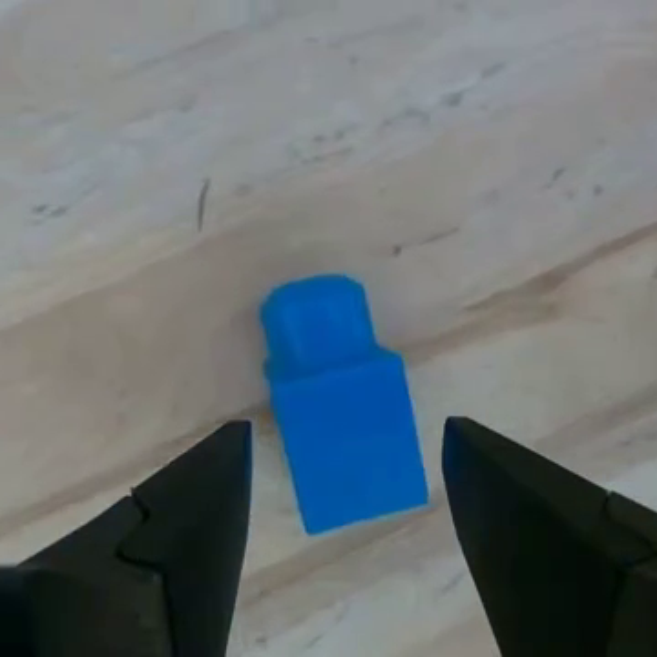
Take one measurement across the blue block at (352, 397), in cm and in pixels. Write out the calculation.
True size ≈ 3.3 cm
Opposite edges: (275, 415), (407, 386)
Apparent size = √((407 − 275)² + (415 − 386)²) = 135 px
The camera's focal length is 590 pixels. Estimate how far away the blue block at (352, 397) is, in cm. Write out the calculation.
Distance from the camera = focal length × true size ÷ apparent size = 590 × 3.3 ÷ 135 = 14.4 cm
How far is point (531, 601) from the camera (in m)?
0.073
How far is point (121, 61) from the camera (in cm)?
15.4
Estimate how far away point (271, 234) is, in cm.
16.6
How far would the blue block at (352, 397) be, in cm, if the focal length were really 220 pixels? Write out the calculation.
Distance from the camera = focal length × true size ÷ apparent size = 220 × 3.3 ÷ 135 = 5.4 cm
